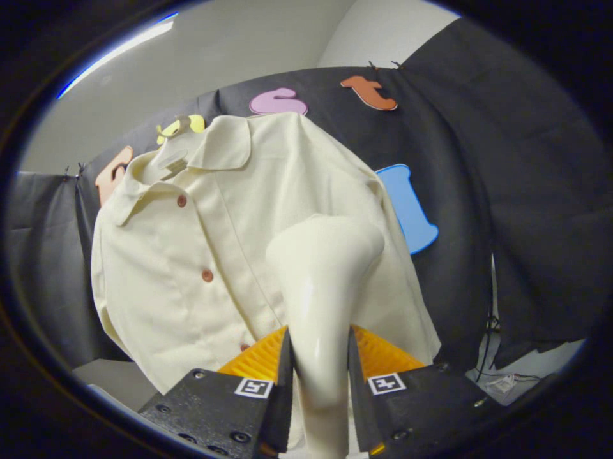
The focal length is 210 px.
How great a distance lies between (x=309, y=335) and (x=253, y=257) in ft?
0.373

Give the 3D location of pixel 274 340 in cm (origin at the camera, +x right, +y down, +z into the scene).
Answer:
(-2.1, 7.9, 11.2)

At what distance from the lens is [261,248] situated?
204 mm

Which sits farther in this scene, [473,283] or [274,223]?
[473,283]

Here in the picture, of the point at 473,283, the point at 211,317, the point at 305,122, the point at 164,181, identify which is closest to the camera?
the point at 211,317

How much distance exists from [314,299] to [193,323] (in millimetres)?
150

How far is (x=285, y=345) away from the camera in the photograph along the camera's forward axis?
10.6 centimetres

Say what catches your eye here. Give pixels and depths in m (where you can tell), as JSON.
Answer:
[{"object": "shirt", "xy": [214, 242], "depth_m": 0.201}, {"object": "light ceiling", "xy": [228, 51]}, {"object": "garment steamer", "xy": [323, 287], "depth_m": 0.126}, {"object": "pale hanger", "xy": [173, 155]}, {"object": "dark cable", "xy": [489, 345]}, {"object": "bright strip lamp", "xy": [118, 51]}]

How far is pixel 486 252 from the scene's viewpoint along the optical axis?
54.3 cm

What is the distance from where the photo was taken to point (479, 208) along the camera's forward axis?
1.782 ft

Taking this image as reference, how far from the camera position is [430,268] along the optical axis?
1.717ft

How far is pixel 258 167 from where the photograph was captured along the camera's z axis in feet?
0.750

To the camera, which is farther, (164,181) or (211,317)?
(164,181)

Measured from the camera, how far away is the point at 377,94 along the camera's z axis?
64.8cm

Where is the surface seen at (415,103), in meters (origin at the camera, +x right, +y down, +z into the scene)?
(0.426, -0.599, 0.613)

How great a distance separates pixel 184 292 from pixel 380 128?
2.452 ft

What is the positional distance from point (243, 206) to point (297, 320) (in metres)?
0.146

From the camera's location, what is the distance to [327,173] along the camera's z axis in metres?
0.228
